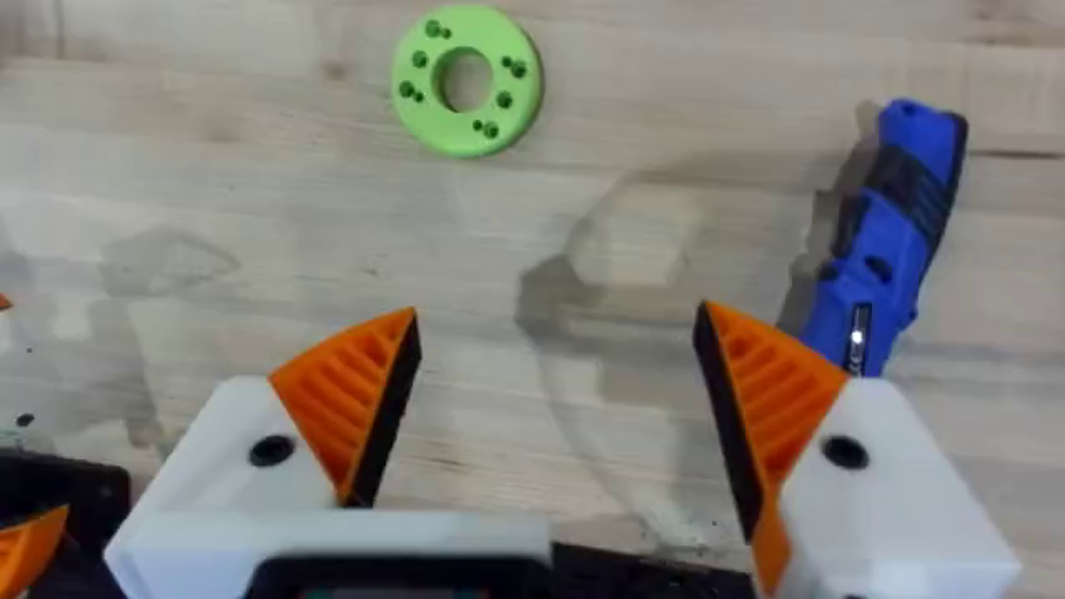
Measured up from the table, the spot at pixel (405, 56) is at 20 millimeters.
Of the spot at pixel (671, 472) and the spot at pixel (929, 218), the spot at pixel (671, 472) is lower.
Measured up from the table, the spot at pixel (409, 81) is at 18 millimeters.
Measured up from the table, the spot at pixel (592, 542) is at 0 millimeters.
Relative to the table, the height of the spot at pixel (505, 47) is 20 millimeters.
